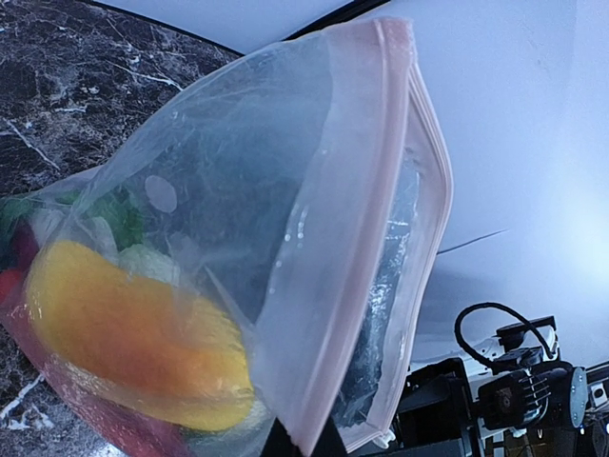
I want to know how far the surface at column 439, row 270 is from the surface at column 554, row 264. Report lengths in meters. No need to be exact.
0.27 meters.
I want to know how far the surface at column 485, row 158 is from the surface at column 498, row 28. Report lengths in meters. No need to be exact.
0.31 meters.
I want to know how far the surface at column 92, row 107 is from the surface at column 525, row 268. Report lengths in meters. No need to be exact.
0.83 meters.
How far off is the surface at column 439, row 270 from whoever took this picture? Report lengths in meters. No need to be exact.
0.68 meters.
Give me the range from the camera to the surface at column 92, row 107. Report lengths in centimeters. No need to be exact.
33 centimeters.
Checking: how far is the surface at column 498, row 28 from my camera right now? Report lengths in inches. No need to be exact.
21 inches.
